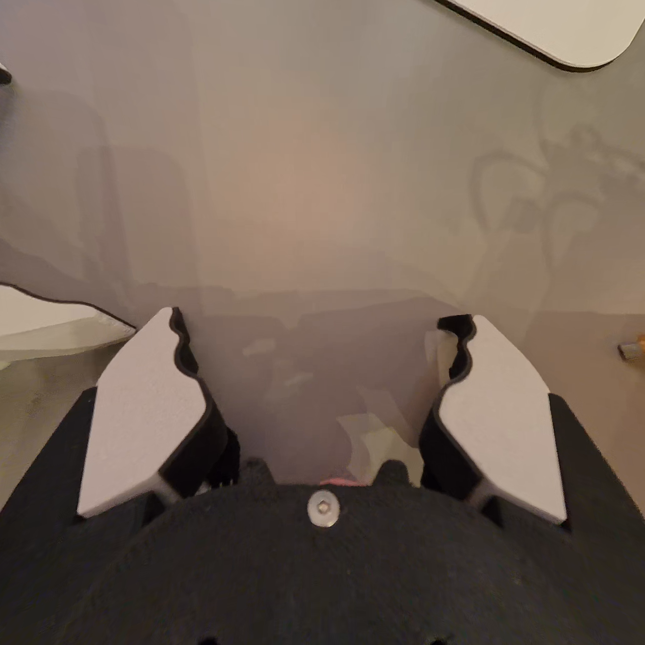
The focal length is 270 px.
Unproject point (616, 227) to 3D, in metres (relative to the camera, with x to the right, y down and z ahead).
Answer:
(0.151, -0.049, 0.139)

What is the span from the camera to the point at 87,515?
5.1cm

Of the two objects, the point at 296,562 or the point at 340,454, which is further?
the point at 340,454

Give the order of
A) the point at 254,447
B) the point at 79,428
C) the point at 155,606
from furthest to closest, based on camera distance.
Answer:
the point at 254,447, the point at 79,428, the point at 155,606

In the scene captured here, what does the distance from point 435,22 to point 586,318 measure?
0.177 metres

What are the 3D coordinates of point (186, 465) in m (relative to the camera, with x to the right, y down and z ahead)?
(-0.031, 0.033, 0.062)

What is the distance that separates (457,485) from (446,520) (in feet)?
0.066

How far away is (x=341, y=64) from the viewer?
145 mm

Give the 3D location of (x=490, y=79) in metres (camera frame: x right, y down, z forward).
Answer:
(0.090, -0.130, 0.145)

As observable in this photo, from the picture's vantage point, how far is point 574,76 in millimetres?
146

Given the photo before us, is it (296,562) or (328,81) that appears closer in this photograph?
(296,562)

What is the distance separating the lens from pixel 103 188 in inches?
5.44

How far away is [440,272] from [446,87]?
10.1cm

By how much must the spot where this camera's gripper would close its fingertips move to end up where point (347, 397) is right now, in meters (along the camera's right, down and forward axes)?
(0.012, 0.047, -0.012)

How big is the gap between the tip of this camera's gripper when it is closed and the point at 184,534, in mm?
111

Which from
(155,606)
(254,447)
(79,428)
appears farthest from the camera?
(254,447)

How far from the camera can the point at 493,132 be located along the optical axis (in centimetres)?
14.3

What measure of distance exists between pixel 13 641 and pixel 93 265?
14.1 cm

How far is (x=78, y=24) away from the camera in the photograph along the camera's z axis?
0.145m

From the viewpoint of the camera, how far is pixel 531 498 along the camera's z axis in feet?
0.180

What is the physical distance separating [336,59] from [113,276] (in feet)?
0.536

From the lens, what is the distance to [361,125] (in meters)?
0.143

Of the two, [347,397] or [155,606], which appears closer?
[155,606]

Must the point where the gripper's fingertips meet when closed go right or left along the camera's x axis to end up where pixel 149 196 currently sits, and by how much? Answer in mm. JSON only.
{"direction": "left", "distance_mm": 89}

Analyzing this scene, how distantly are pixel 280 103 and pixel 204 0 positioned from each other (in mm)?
72

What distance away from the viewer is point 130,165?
0.457 ft

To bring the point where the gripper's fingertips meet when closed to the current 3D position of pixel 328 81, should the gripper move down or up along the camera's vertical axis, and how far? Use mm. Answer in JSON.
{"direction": "up", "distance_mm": 119}
